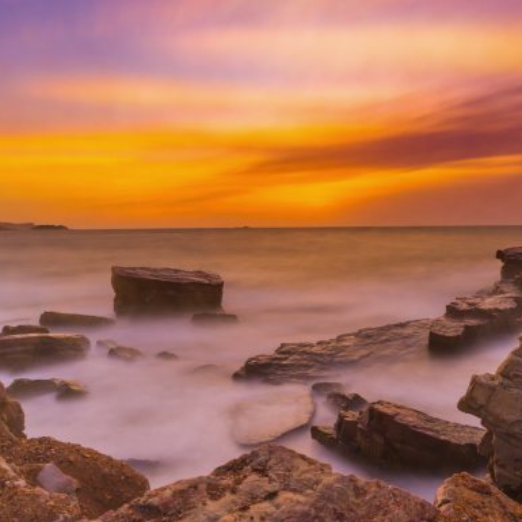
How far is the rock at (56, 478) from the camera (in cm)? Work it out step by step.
Endpoints: (40, 469), (74, 493)
Physical span ≈ 33.6 cm
Span in the image = √((74 - 40)² + (493 - 469)²) = 42 px
Focal length ≈ 540 px
Distance from the camera = focal length · physical span / span in the image = 540 · 33.6 / 42 = 432.0 cm
